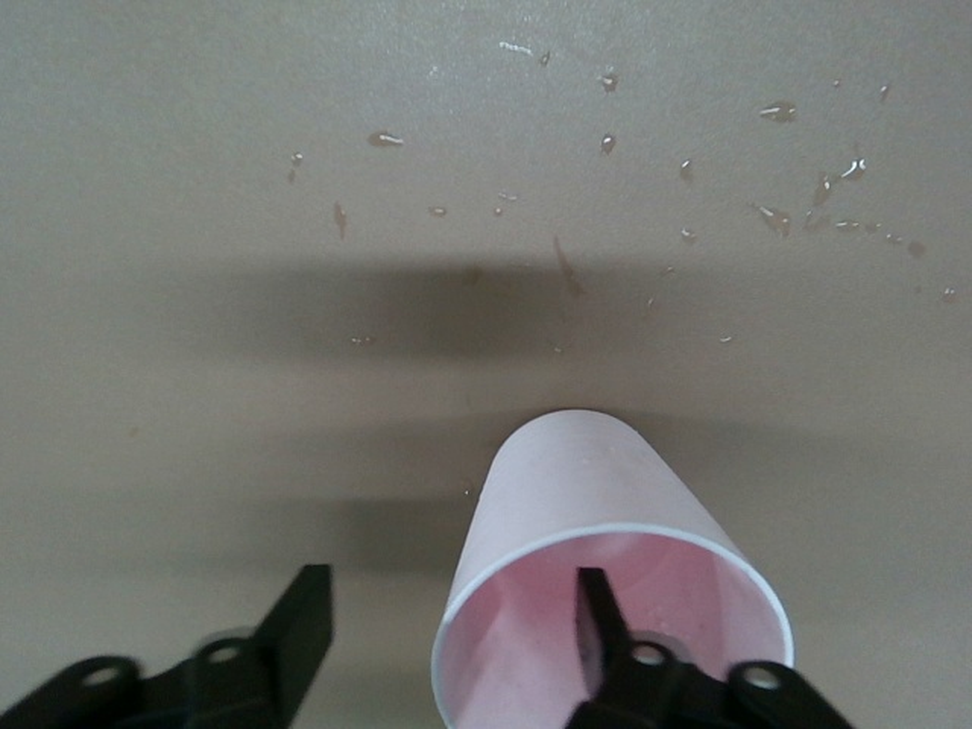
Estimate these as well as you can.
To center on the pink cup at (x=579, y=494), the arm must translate right.
